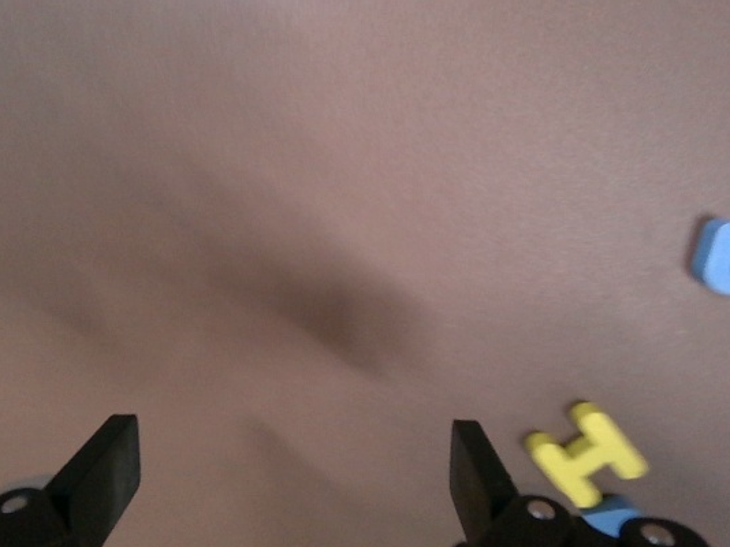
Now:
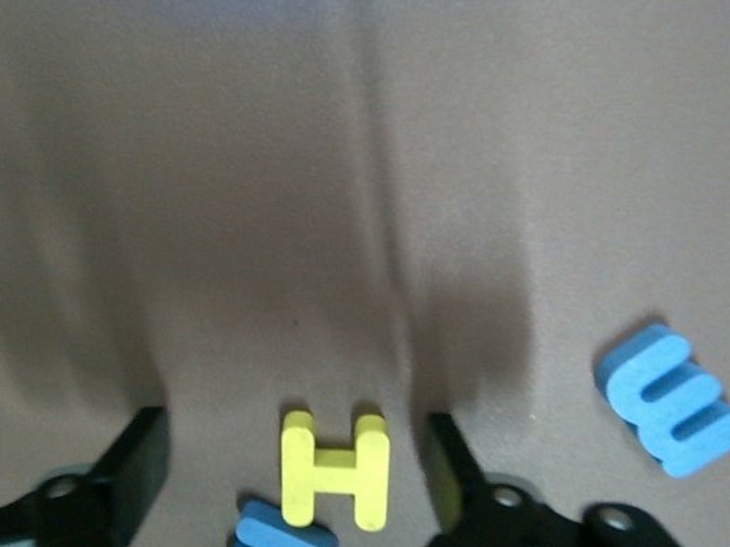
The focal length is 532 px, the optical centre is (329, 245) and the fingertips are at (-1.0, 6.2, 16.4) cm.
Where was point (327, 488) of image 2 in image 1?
[588, 470]
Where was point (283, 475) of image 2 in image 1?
[557, 479]
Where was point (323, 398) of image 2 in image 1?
[540, 416]
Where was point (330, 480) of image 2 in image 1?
[586, 463]
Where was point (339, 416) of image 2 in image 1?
[558, 419]
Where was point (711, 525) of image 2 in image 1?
out of view
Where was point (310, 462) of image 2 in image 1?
[565, 461]
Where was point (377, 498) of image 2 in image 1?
[628, 454]
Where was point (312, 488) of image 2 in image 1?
[579, 476]
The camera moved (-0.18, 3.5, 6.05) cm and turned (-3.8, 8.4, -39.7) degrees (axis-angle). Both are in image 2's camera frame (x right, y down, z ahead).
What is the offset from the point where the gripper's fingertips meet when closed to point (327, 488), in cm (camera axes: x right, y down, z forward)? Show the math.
Match in image 1: (588, 470)
Lens distortion: small, but the point shifts too little to triangulate reliably
Depth ≈ 14.6 cm
Right of the camera = (x - centre x) × depth / focal length = (327 - 329) × 14.6 / 532 = -0.1 cm
Down from the camera = (y - centre y) × depth / focal length = (488 - 245) × 14.6 / 532 = 6.7 cm
From the fingertips = (right, down, depth) - fingertips = (-0.1, 6.7, 14.6) - (-1.0, 6.2, 16.4) = (0.9, 0.5, -1.8) cm
Would the fingertips close on that exact spot? yes
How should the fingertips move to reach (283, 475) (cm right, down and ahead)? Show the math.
Match in image 1: (557, 479)
Lens distortion: small, but the point shifts too little to triangulate reliably
Depth ≈ 14.6 cm
Right of the camera = (x - centre x) × depth / focal length = (283 - 329) × 14.6 / 532 = -1.3 cm
Down from the camera = (y - centre y) × depth / focal length = (475 - 245) × 14.6 / 532 = 6.3 cm
From the fingertips = (right, down, depth) - fingertips = (-1.3, 6.3, 14.6) - (-1.0, 6.2, 16.4) = (-0.3, 0.1, -1.8) cm
Would the fingertips close on that exact spot? yes
